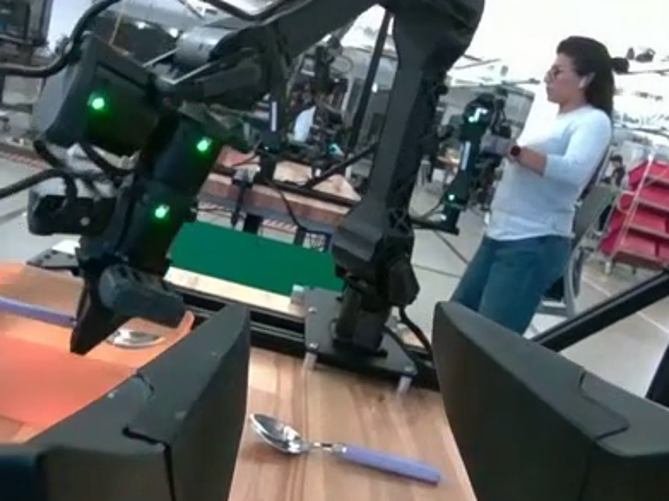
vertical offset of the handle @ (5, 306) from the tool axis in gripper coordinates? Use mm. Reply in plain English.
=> The up/down move of the end effector in its own frame that lines it up with the handle @ (5, 306) is 164 millimetres down.
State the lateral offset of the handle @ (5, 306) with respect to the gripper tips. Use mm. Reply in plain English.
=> The lateral offset of the handle @ (5, 306) from the gripper fingertips is 259 millimetres to the left.
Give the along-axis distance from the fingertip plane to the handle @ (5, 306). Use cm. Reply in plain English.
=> Ignoring sideways offset, the handle @ (5, 306) is ahead of the fingertips along the gripper's pointing direction by 32.4 centimetres.
